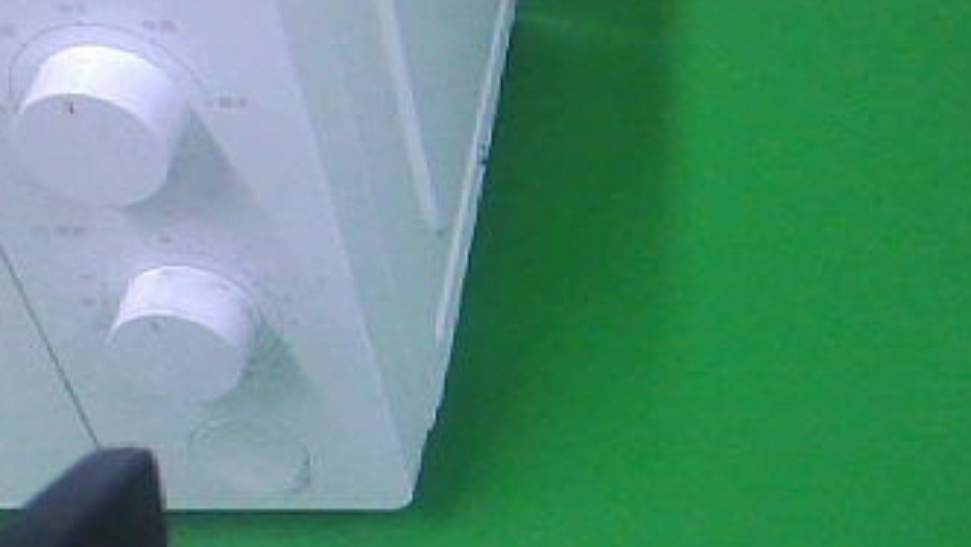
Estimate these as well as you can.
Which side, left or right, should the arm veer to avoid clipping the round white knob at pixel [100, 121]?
right

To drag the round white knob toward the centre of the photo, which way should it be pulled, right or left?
right

